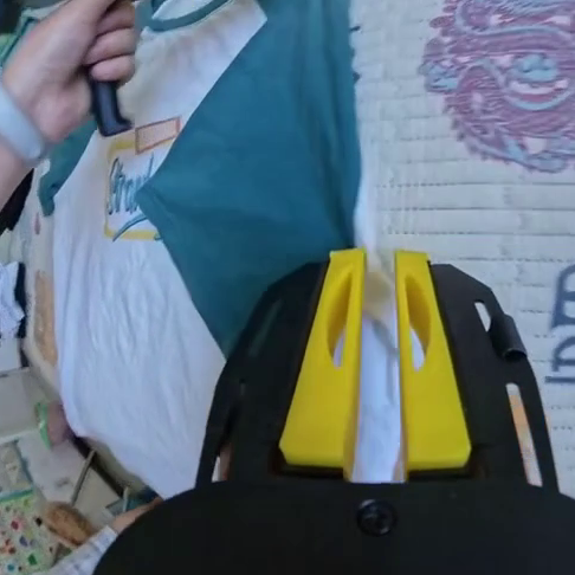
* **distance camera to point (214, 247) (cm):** 25
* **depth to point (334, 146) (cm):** 18
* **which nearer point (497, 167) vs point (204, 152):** point (497, 167)
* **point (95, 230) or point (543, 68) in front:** point (543, 68)
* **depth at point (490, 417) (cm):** 6
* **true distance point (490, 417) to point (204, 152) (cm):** 26
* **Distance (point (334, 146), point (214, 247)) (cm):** 11
